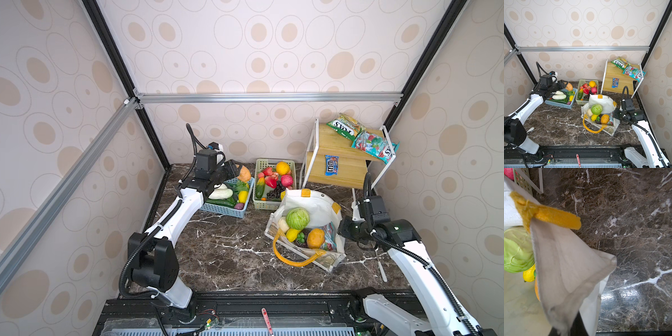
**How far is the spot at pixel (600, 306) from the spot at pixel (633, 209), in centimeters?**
25.1

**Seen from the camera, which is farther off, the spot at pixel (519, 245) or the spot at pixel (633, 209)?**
spot at pixel (633, 209)

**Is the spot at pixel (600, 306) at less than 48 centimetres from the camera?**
yes

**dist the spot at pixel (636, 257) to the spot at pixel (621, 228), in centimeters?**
7.8

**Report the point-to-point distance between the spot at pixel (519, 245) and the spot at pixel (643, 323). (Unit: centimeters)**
33.1

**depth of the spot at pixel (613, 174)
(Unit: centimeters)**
26.7

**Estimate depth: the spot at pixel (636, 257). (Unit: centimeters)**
26.3

